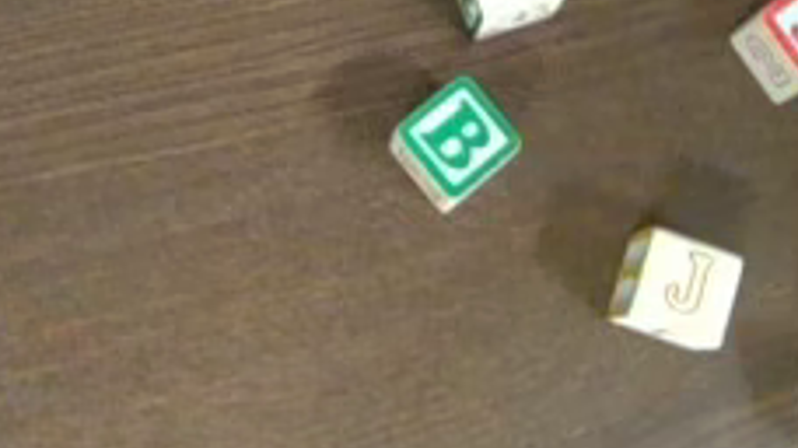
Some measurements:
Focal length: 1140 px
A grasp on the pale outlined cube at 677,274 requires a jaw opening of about 3.6 cm.
